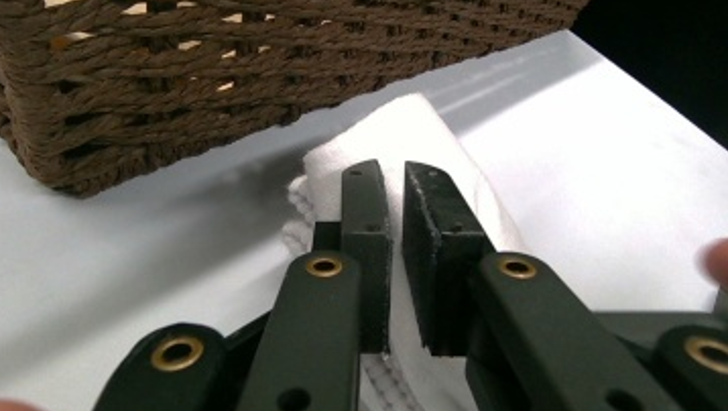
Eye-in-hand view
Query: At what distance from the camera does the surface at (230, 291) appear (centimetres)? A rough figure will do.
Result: 13 cm
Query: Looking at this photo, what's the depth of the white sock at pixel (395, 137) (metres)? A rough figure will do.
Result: 0.11 m
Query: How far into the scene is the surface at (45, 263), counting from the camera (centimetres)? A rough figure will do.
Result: 11 cm
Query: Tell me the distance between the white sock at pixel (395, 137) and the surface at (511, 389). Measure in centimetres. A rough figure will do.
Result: 6 cm
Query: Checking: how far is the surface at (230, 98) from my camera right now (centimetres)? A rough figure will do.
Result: 14 cm
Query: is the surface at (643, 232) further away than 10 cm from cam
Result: yep
